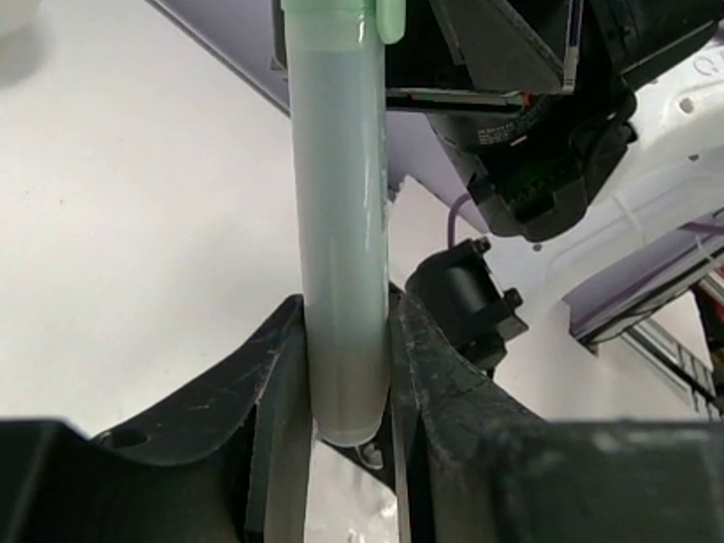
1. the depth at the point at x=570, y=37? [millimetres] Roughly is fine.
around 170 millimetres
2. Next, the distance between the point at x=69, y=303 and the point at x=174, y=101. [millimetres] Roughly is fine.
around 256 millimetres
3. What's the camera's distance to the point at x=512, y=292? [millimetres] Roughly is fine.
around 481 millimetres
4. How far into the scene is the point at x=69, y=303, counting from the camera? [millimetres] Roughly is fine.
around 444 millimetres
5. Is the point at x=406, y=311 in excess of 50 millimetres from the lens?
yes
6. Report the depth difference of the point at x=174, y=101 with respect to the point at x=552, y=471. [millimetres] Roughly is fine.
around 595 millimetres
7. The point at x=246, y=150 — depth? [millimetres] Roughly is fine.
around 654 millimetres
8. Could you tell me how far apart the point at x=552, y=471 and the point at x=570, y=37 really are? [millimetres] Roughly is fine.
around 160 millimetres
